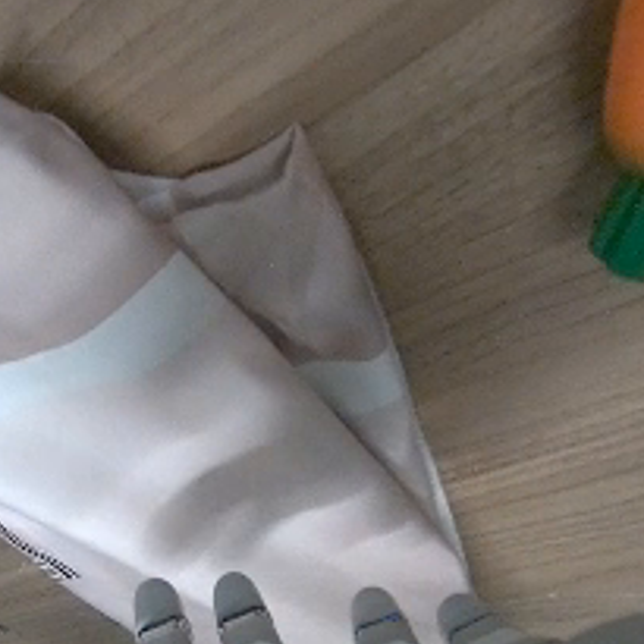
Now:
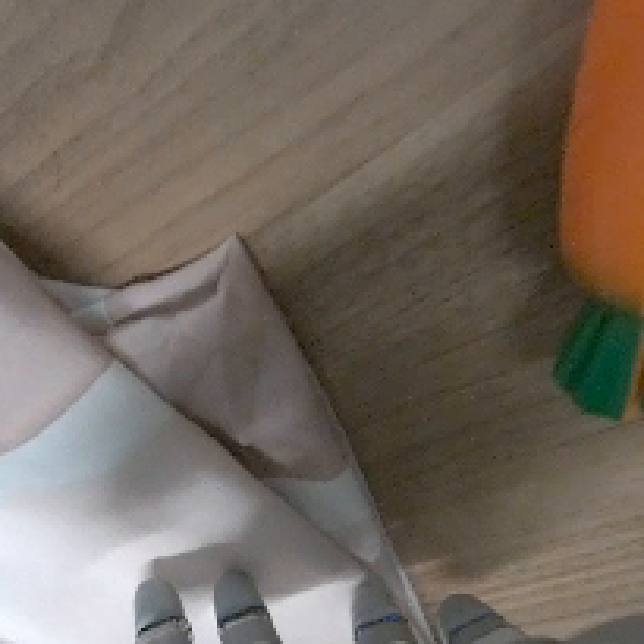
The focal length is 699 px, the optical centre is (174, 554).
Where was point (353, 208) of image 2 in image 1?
[409, 96]
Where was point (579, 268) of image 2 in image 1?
[619, 145]
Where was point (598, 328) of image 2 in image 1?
[633, 198]
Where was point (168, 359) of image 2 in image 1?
[228, 246]
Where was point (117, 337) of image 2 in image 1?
[181, 226]
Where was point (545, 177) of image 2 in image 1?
[587, 64]
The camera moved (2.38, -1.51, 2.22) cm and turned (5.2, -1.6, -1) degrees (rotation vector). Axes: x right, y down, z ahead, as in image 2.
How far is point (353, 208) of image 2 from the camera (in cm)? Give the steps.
Same point in image 1: (409, 96)
Lens distortion: small, but non-square pixels can throw off triangulation
Depth by eye ≈ 15.2 cm
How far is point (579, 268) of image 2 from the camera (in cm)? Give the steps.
Same point in image 1: (619, 145)
Lens distortion: small, but non-square pixels can throw off triangulation
Depth by eye ≈ 11.7 cm
